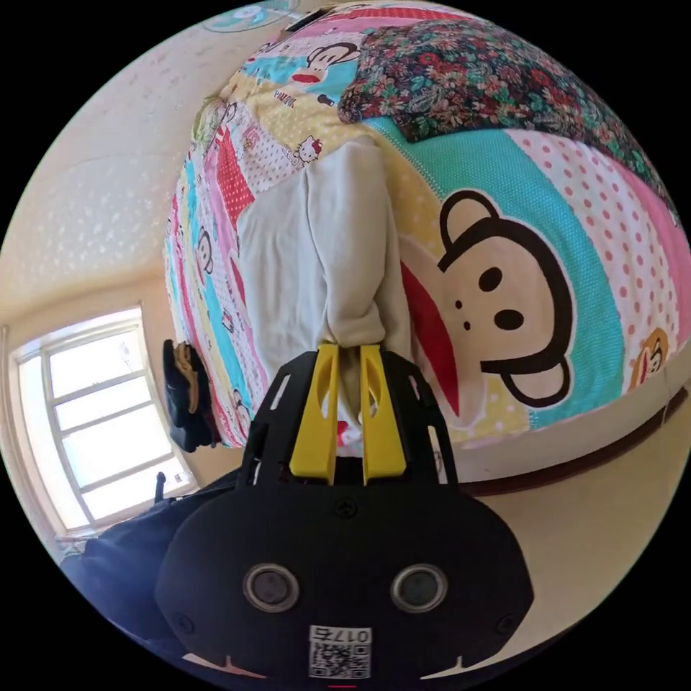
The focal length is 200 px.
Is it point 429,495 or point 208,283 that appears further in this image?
point 208,283

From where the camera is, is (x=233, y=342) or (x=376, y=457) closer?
(x=376, y=457)

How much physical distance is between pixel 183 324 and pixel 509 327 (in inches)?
54.05

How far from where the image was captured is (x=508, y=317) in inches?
5.30

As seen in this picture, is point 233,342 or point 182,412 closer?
point 233,342

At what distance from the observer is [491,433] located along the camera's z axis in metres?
0.158

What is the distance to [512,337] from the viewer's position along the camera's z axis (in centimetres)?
13.5

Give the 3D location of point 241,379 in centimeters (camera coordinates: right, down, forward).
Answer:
(-28.2, 7.5, 51.6)

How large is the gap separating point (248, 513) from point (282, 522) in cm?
1.0

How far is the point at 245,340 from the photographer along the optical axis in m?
0.453

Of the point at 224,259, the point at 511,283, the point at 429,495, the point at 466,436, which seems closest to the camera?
the point at 429,495

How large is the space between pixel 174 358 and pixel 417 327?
109.1 cm

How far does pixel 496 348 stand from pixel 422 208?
14.9cm

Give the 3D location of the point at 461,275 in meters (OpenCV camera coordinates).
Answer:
(0.108, -0.070, 0.157)

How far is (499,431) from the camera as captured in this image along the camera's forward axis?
15.2cm

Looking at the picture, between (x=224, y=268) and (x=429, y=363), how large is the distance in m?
0.533

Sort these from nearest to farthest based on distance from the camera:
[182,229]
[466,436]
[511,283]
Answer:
1. [511,283]
2. [466,436]
3. [182,229]

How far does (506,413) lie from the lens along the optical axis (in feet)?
0.478

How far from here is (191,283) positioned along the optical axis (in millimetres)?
682

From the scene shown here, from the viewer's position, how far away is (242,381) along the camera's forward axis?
511 millimetres

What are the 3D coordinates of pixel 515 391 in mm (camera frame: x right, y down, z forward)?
(153, 35, 138)

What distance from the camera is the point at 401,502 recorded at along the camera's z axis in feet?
0.147

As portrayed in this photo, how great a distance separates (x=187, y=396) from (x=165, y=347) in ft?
0.987
